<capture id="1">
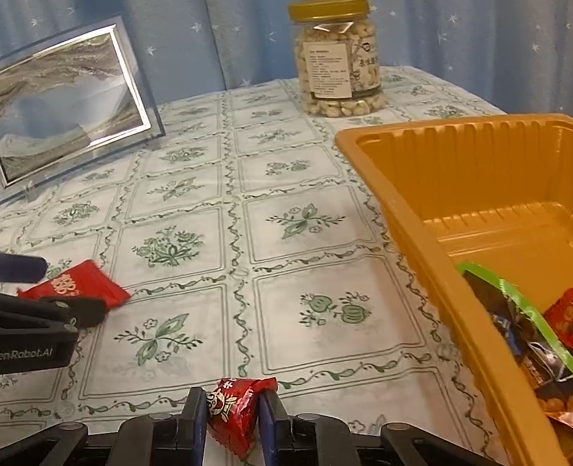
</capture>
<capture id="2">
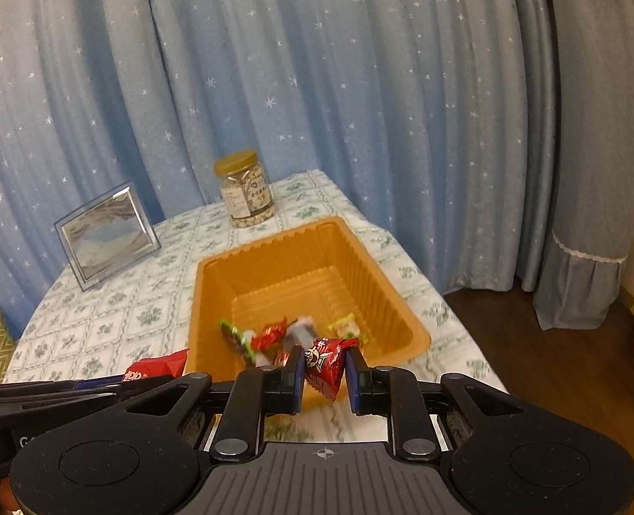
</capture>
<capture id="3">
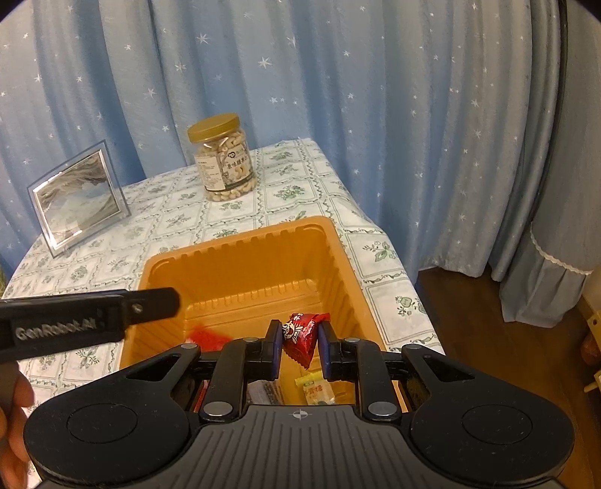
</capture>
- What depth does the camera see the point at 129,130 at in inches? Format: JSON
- {"result_in": 22.6}
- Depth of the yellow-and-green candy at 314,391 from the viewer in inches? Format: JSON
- {"result_in": 8.5}
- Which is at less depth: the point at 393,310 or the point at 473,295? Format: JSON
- {"result": "point at 393,310"}
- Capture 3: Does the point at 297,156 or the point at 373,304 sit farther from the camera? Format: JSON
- {"result": "point at 297,156"}
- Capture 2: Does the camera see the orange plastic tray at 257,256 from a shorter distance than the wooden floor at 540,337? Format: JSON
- {"result": true}
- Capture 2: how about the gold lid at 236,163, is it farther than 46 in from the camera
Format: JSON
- {"result": false}
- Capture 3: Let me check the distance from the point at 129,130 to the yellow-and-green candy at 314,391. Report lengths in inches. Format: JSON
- {"result_in": 28.7}
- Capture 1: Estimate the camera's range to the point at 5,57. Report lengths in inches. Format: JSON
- {"result_in": 14.8}
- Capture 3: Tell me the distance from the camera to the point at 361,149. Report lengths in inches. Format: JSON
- {"result_in": 31.4}
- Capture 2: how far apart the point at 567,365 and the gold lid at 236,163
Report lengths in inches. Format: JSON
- {"result_in": 52.5}
